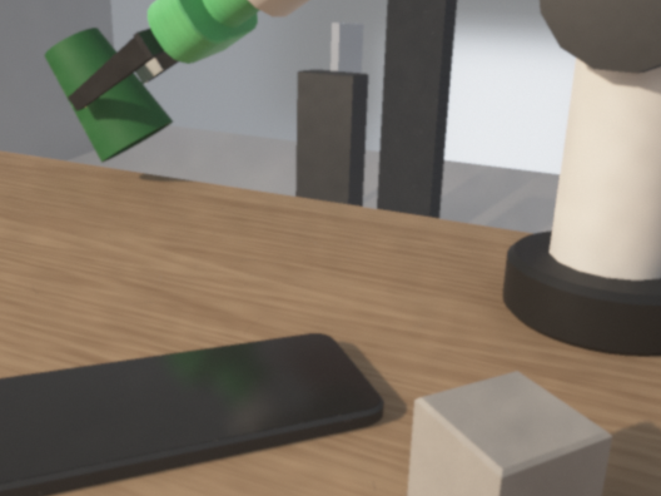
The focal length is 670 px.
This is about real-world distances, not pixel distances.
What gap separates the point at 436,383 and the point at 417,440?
0.094 m

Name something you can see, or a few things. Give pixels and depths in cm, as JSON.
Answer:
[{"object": "cube", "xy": [506, 477], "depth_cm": 18.2}, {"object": "phone", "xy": [145, 417], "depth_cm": 26.9}, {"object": "cup", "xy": [113, 108], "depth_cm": 61.4}]

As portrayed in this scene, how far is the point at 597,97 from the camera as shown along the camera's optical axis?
1.095 ft

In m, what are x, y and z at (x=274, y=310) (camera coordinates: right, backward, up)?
(-0.031, -0.388, -0.035)

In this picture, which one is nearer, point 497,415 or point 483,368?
point 497,415

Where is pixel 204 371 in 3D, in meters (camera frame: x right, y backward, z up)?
(-0.055, -0.304, -0.054)

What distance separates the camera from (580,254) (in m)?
0.358

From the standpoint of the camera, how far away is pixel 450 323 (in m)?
0.374

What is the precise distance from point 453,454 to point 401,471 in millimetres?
55

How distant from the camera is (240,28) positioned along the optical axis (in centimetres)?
54.7

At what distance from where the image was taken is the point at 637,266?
0.346 meters

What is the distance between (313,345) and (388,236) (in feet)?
0.692

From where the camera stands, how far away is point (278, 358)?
1.035ft

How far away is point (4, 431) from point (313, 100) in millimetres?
1578

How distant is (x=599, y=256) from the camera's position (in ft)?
1.152

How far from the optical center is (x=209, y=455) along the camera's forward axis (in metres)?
0.255
